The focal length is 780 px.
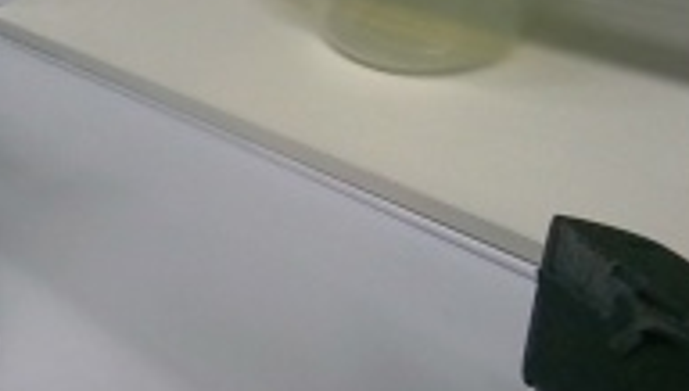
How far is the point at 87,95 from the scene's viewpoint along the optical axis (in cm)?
30.1

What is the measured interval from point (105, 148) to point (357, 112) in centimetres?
9.2

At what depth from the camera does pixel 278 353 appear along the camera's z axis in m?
0.214

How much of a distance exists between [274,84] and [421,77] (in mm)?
49

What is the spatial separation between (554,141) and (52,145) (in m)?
0.173

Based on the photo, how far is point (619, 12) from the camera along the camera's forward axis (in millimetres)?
289

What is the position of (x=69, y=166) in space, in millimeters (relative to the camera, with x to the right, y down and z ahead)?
(-100, -11, 272)

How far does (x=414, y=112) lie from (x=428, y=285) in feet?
0.200

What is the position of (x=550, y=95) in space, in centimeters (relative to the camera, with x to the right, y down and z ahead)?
(6.2, -3.1, 26.3)

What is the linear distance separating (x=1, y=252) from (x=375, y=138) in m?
0.128

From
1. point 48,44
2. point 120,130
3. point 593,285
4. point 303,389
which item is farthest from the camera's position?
point 48,44

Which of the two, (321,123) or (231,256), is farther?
(321,123)

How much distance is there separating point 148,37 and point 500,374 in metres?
0.184

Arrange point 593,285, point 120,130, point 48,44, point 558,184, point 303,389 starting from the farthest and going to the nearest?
point 48,44, point 120,130, point 558,184, point 303,389, point 593,285

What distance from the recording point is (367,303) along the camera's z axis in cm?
22.5

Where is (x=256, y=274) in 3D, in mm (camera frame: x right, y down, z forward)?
(-27, 24, 234)

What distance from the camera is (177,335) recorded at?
0.717ft

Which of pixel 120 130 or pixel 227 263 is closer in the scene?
pixel 227 263

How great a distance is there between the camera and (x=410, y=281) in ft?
0.754

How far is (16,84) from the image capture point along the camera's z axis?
0.310m

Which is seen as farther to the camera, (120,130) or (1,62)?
(1,62)

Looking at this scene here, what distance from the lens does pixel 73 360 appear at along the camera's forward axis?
21.3 centimetres

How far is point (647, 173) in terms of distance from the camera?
23.7 cm
